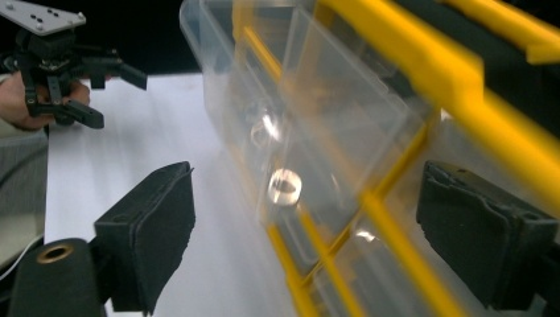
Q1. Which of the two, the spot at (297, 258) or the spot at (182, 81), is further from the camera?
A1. The spot at (182, 81).

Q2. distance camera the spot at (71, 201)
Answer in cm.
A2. ~37.2 centimetres.

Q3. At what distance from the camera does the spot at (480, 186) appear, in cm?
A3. ~7.5 centimetres.

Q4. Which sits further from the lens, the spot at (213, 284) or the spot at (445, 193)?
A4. The spot at (213, 284).

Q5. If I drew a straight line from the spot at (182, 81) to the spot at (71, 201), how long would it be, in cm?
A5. ~30.8 centimetres.

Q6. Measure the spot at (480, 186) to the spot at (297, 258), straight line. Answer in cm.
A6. ~28.6 centimetres.

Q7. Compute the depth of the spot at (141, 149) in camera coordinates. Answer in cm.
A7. ~45.0 centimetres.

